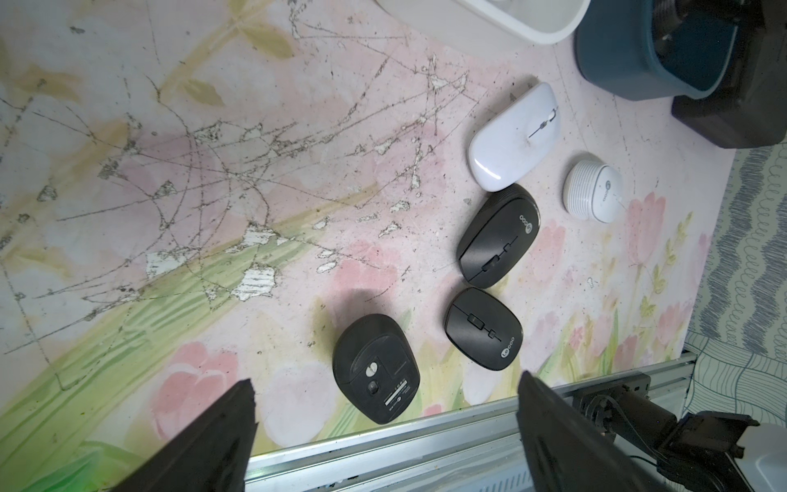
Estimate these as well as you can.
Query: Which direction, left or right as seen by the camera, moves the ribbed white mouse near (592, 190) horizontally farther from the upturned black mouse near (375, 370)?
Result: right
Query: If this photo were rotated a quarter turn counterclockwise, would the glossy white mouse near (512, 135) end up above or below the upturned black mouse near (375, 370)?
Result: above
